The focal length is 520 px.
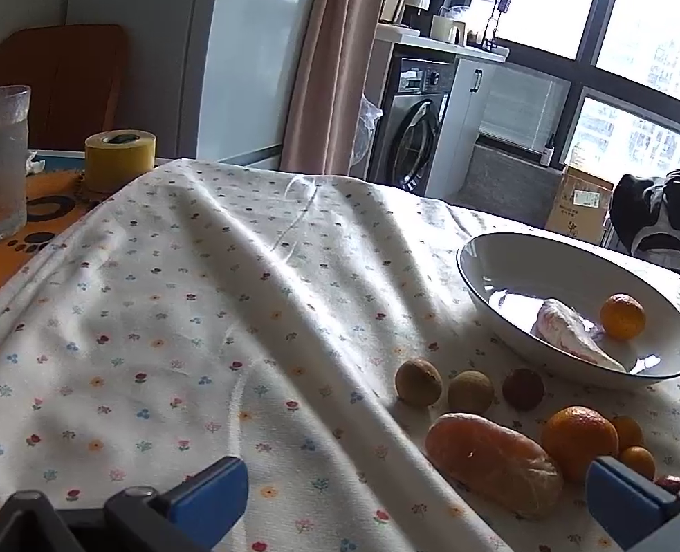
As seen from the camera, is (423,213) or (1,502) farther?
(423,213)

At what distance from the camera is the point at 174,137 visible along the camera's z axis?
1032mm

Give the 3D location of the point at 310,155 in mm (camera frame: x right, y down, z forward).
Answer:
(-84, -320, 1352)

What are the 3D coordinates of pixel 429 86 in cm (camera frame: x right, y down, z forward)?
(33.3, -76.6, 194.3)

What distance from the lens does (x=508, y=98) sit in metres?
2.778

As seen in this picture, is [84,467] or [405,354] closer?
[84,467]

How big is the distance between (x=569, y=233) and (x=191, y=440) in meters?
2.509

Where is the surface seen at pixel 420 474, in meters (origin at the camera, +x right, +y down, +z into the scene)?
(0.037, 0.094, 0.229)

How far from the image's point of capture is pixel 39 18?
102.8 centimetres

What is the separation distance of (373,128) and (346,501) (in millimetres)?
1539

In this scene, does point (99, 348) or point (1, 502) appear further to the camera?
point (99, 348)

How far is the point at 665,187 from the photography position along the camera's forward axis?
1155mm

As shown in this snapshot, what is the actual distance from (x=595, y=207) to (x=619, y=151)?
0.563 m

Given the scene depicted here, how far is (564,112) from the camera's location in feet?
8.643

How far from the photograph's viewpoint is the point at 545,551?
0.204 m

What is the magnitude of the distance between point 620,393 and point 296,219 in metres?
0.330

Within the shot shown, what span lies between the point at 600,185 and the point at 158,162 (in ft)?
7.563

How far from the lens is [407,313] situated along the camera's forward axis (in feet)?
1.226

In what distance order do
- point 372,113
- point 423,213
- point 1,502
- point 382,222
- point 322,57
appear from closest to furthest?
1. point 1,502
2. point 382,222
3. point 423,213
4. point 322,57
5. point 372,113

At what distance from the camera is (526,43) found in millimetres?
2601

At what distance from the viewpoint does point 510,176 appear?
2.782 m

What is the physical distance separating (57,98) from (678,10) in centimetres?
279.4

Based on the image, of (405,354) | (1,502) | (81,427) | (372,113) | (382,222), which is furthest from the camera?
(372,113)
